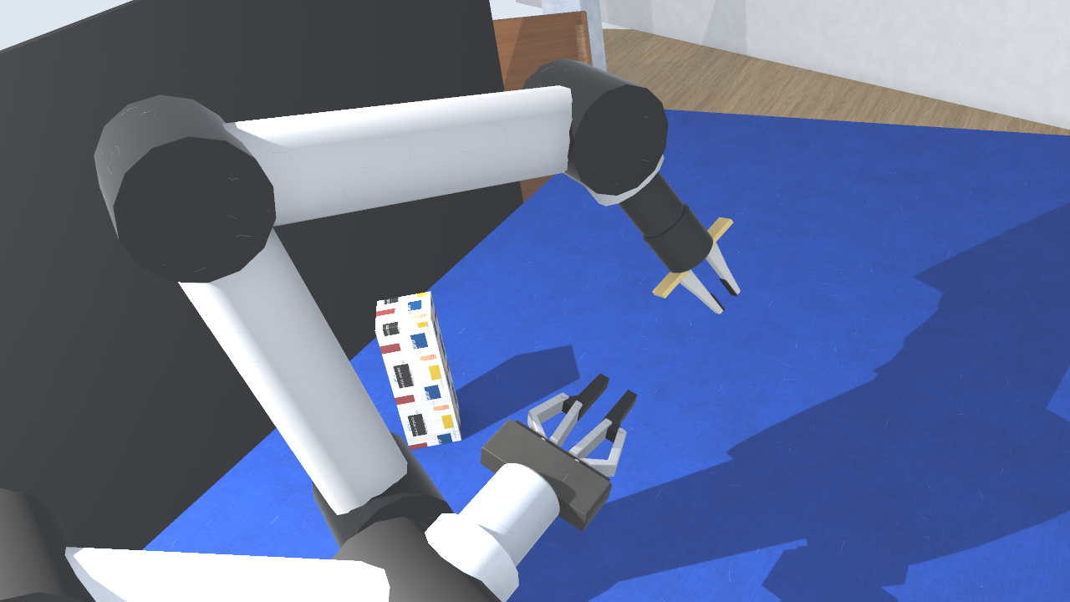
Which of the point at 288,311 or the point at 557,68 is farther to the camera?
the point at 557,68

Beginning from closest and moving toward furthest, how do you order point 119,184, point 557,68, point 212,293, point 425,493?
point 119,184
point 212,293
point 425,493
point 557,68

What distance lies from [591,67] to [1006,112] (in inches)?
127.89

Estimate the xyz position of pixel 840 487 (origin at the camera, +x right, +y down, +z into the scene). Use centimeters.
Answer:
(33.7, 20.5, 100.9)

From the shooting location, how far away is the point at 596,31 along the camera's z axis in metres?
3.937

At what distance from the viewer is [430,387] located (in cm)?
111.8

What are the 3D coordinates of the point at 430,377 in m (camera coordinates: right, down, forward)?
(-0.126, 0.093, 1.110)

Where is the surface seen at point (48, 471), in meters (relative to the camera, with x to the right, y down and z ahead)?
(-0.707, 0.247, 1.329)

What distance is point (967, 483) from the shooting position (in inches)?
38.85

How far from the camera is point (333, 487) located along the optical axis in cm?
80.8

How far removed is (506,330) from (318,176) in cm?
70.0

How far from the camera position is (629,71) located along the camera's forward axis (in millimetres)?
4614

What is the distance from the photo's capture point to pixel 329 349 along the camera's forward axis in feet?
2.470

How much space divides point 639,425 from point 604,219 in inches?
21.91

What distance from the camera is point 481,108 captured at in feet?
2.567

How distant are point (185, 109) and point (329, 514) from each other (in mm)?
395

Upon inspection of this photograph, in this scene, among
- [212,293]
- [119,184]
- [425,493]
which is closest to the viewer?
[119,184]

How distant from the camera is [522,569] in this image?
3.204 ft

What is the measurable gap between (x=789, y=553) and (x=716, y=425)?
0.212 meters

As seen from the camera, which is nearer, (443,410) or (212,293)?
(212,293)

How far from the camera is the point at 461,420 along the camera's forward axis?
1.201 m

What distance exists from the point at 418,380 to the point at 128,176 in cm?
56.2

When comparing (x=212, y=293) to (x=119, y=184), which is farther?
(x=212, y=293)
